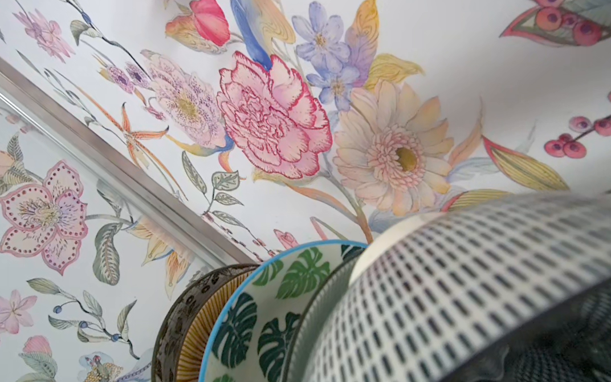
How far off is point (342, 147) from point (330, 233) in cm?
14.7

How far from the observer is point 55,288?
639mm

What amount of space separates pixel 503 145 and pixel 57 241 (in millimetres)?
693

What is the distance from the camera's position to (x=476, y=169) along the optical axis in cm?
27.1

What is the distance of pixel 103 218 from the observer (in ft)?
2.27

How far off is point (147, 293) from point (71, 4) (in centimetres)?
48.0

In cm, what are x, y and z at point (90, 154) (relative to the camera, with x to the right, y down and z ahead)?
(-37.9, -6.0, 67.2)

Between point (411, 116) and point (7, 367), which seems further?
point (7, 367)

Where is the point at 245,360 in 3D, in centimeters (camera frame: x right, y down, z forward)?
(-2.7, 7.0, 16.8)

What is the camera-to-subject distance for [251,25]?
0.29 meters

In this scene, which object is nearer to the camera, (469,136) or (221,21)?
(469,136)

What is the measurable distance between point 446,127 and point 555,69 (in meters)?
0.07

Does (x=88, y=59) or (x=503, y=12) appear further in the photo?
(x=88, y=59)

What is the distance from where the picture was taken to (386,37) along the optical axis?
0.782 ft

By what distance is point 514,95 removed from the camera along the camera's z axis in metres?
0.22

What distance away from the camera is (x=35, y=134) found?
0.66 meters

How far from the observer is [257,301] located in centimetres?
17.2

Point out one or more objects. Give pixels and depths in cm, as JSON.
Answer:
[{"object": "black-and-white bowl", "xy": [479, 292], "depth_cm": 5.5}]
